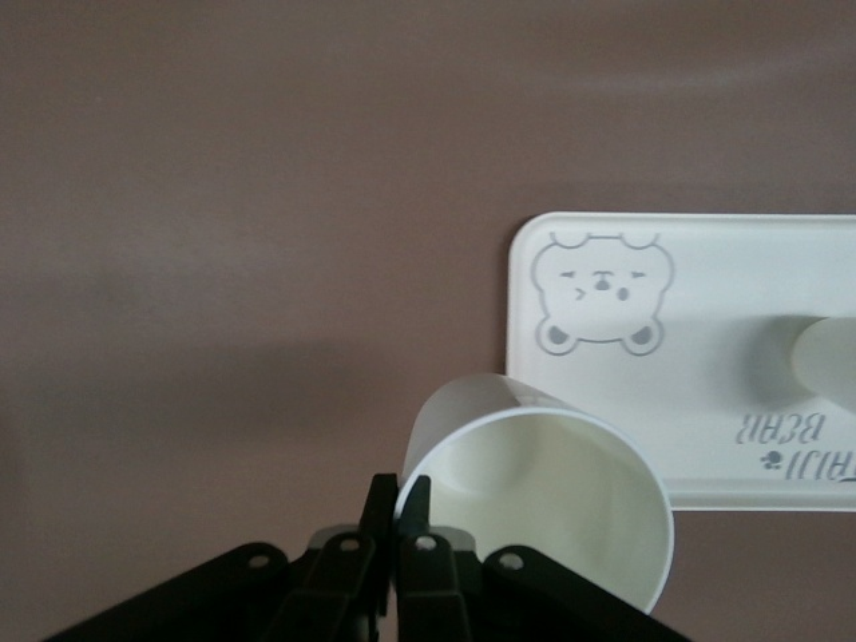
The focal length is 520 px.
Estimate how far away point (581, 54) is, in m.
0.359
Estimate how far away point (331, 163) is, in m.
0.369
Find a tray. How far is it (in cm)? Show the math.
Position in the image: (661, 321)
Edge pixels: (681, 214), (681, 508)
Span in pixels = 508 - 214 = 294 px
Physical span ≈ 22.3 cm
Depth = focal length · physical span / span in pixels = 520 · 22.3 / 294 = 39.4 cm
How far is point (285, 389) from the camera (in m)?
0.391
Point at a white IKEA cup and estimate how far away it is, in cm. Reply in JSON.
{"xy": [530, 471], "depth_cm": 21.5}
